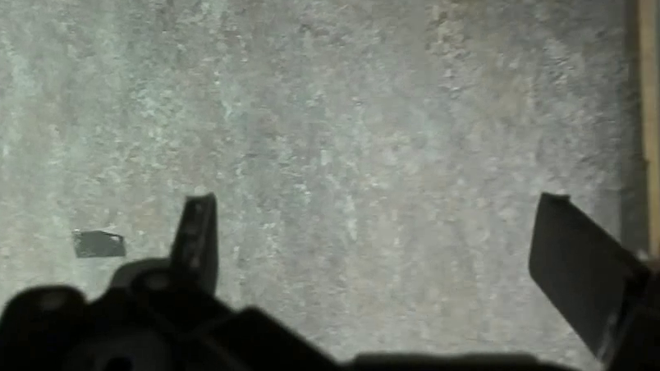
1. 600 mm — is pixel 349,33 closer than that to the camera? Return a boolean.
false
2. Tell me which of pixel 502,65 and pixel 44,208 is more distant from the lens.
pixel 44,208
3. Between pixel 3,351 and pixel 527,148, what's closest to the camera?
pixel 3,351
4. How far away does pixel 401,148 sit from the point where this was shot in millimeters? A rough figure will do.
909
5. Please compute the straight-line distance between pixel 401,148 and pixel 349,33. [millimeters] A rough figure will do.
186
